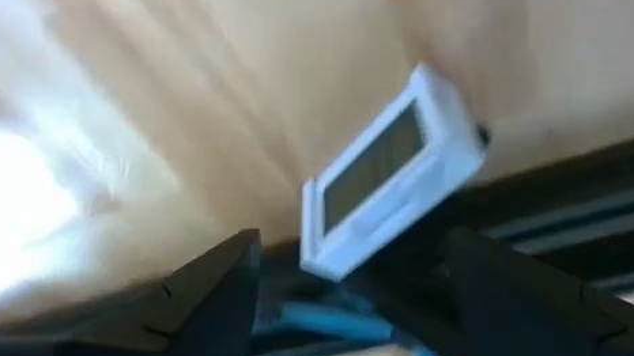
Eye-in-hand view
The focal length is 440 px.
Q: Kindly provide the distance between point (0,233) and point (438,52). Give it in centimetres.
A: 18.2 cm
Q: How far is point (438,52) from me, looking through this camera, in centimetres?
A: 12.8 cm
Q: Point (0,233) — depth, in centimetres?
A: 17.8 cm
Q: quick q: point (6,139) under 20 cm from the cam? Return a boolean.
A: true
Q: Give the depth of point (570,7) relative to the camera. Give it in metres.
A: 0.119 m
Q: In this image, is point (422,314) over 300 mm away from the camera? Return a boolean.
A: false
